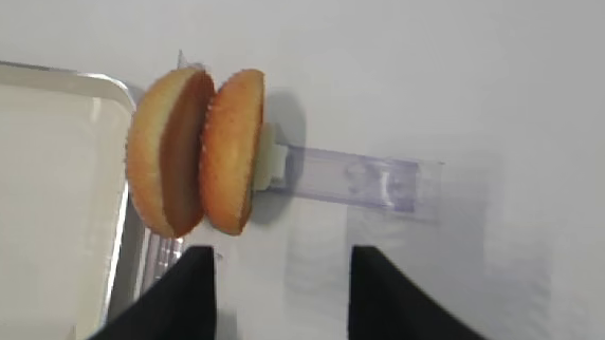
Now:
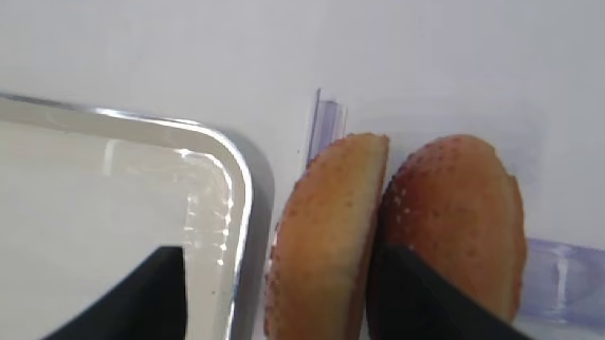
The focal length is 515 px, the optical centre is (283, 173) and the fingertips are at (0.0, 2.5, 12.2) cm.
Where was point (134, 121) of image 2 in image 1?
[65, 74]
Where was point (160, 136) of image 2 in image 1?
[83, 87]
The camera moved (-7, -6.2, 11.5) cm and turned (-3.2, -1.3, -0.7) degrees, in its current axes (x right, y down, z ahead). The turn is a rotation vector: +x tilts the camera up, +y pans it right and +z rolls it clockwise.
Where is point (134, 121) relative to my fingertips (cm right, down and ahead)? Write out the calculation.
In image 1: (65, 74)
Lens distortion: small
With the camera's turn undone = (65, 74) rotated by (3.2, 1.3, 0.7) degrees = (77, 42)
Disparity in y = 42 - 121 = -79 px
Pixels from centre = 42 - 173 = -131 px
Depth = (focal length × move down - pixels from centre × move ahead) / disparity = (515 × (-6.2) - (-131) × 11.5) / (-79) = (-3193 - (-1506.5)) / (-79) = -1686.5 / (-79) = 21.3 cm
Right of the camera = (x - centre x) × depth / focal length = (134 - 283) × 21.3 / 515 = -6.2 cm
Down from the camera = (y - centre y) × depth / focal length = (121 - 173) × 21.3 / 515 = -2.2 cm
Offset = (right, down, depth) - fingertips = (-6.2, -2.2, 21.3) - (0.0, 2.5, 12.2) = (-6.2, -4.7, 9.1) cm
If I closed now, would that point be between the fingertips? no
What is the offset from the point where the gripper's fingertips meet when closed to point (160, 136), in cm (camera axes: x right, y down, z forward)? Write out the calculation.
In image 1: (83, 87)
Lens distortion: small
With the camera's turn undone = (83, 87) rotated by (3.2, 1.3, 0.7) degrees = (95, 56)
Disparity in y = 56 - 136 = -80 px
Pixels from centre = 56 - 173 = -117 px
Depth = (focal length × move down - pixels from centre × move ahead) / disparity = (515 × (-6.2) - (-117) × 11.5) / (-80) = (-3193 - (-1345.5)) / (-80) = -1847.5 / (-80) = 23.1 cm
Right of the camera = (x - centre x) × depth / focal length = (160 - 283) × 23.1 / 515 = -5.5 cm
Down from the camera = (y - centre y) × depth / focal length = (136 - 173) × 23.1 / 515 = -1.7 cm
Offset = (right, down, depth) - fingertips = (-5.5, -1.7, 23.1) - (0.0, 2.5, 12.2) = (-5.5, -4.2, 10.9) cm
If I closed now, would that point be between the fingertips? no
